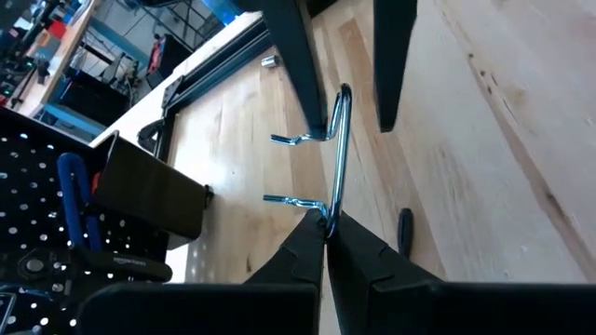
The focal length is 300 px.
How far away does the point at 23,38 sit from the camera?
312.7cm

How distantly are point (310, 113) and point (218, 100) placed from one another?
1.634ft

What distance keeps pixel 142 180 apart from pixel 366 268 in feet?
1.05

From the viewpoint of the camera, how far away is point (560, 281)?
0.19 meters

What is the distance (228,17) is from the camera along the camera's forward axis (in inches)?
86.95

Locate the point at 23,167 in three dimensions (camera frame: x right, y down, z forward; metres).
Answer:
(-0.289, -0.002, 0.312)

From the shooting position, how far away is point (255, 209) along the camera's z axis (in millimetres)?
377

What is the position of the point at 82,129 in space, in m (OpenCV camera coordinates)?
(-1.845, -0.341, 2.533)

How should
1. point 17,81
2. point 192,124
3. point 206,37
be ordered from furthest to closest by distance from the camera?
point 17,81 → point 206,37 → point 192,124

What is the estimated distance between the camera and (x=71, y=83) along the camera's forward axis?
2.76m

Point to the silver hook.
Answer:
(341, 154)

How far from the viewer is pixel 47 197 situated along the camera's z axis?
320 mm

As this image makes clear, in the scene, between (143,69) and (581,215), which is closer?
(581,215)

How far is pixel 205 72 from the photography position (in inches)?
24.05

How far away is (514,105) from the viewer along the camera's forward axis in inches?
9.89

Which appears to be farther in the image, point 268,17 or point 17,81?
point 17,81

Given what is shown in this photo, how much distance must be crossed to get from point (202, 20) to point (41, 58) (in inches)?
58.44

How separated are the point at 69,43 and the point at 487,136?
11.310 feet
